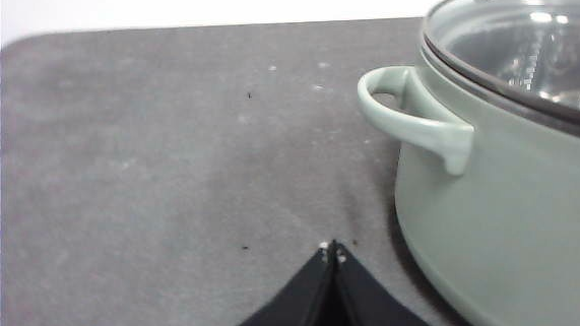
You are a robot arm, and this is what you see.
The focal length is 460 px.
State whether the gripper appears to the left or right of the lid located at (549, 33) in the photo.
left
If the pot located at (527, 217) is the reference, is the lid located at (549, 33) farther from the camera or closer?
farther
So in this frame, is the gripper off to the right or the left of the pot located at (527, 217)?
left
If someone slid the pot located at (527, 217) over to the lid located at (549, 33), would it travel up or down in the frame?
up
